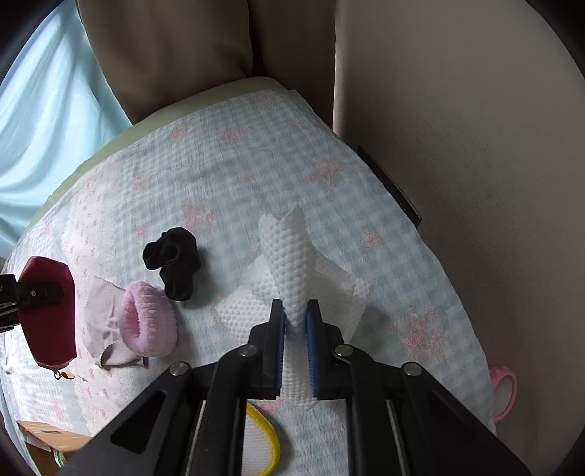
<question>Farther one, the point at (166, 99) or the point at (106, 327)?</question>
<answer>The point at (166, 99)</answer>
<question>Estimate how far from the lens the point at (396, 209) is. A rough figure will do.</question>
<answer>0.22 m</answer>
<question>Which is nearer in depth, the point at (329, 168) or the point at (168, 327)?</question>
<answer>The point at (168, 327)</answer>
